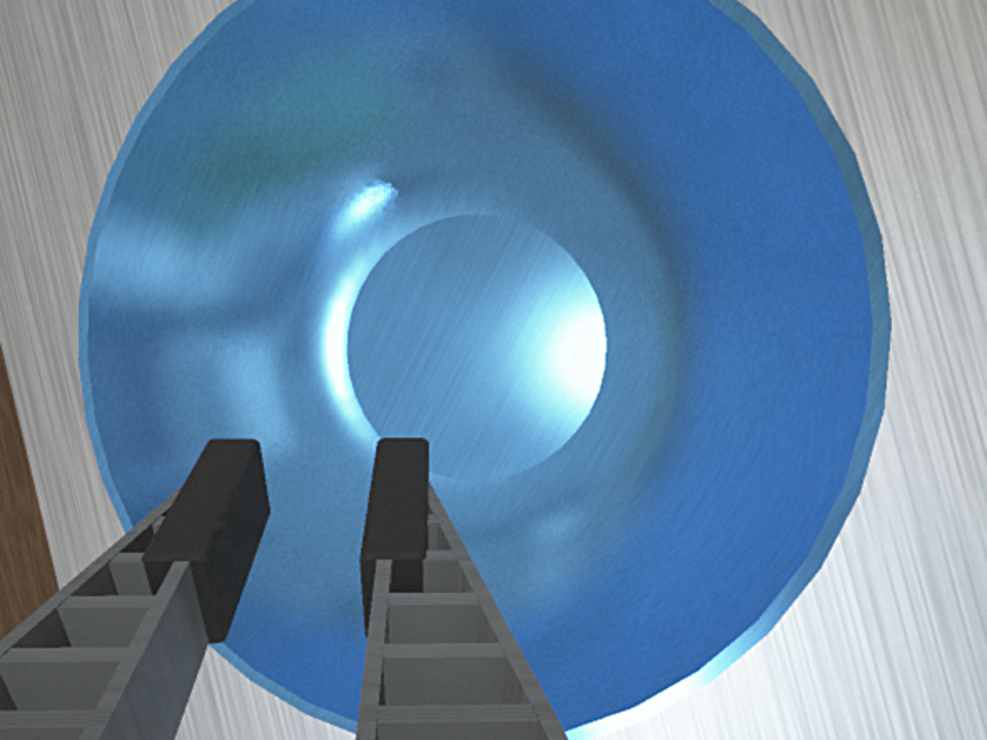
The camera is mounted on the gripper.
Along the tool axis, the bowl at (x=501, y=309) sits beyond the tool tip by 10 cm.
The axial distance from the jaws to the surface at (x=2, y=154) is 17 cm.
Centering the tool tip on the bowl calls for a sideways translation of 3 cm to the right.
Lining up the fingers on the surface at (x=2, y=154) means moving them 14 cm to the left and 2 cm up.
